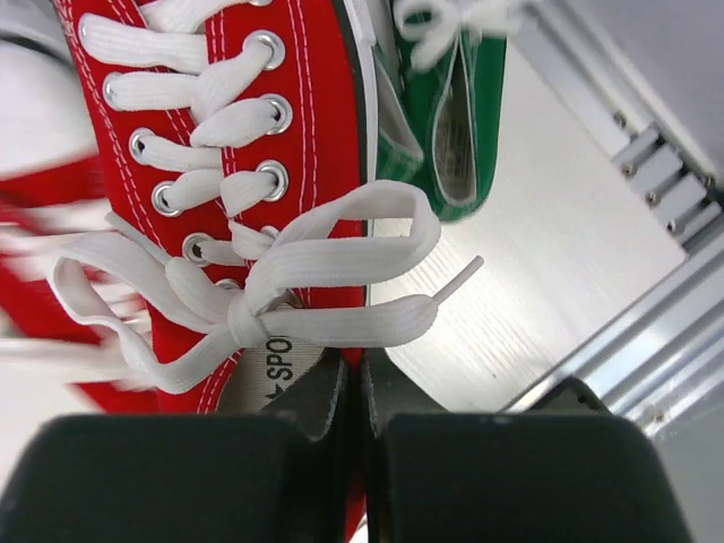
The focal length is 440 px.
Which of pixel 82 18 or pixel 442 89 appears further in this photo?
pixel 442 89

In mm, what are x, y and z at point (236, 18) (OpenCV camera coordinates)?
(-32, -66, 114)

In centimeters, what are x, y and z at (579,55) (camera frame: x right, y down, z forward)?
(16.6, -16.3, 32.9)

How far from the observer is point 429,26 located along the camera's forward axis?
0.779 feet

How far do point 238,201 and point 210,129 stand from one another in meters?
0.020

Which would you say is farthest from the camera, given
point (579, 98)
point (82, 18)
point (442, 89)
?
point (579, 98)

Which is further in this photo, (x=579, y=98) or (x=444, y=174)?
(x=579, y=98)

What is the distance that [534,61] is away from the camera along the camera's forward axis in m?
0.329

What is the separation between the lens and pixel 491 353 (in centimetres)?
33.9

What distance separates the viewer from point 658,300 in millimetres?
331

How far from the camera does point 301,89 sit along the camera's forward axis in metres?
0.117

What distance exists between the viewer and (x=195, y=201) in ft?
0.410

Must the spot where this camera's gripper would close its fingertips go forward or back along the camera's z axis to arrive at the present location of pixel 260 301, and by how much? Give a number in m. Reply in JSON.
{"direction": "back", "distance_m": 0.042}

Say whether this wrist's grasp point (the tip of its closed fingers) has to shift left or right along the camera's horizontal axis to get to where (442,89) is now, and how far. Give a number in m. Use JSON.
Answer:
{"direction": "right", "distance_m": 0.051}

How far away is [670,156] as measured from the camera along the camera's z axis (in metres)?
0.335

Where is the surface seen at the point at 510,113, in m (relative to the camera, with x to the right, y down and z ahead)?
(0.111, -0.117, 0.324)

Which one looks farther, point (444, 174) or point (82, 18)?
point (444, 174)

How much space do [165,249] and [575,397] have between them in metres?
0.315

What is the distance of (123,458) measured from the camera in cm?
3.3

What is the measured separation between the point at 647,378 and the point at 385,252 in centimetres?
33.0

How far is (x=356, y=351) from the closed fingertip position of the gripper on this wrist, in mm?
34

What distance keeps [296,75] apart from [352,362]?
0.250ft

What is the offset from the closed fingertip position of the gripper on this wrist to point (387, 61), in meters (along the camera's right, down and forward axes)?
(0.018, -0.146, 0.113)

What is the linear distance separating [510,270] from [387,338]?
9.88 inches

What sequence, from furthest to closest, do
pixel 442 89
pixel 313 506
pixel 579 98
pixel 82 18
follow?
pixel 579 98 → pixel 442 89 → pixel 82 18 → pixel 313 506

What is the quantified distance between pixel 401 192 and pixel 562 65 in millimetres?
297

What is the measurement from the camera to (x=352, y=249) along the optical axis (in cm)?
10.1
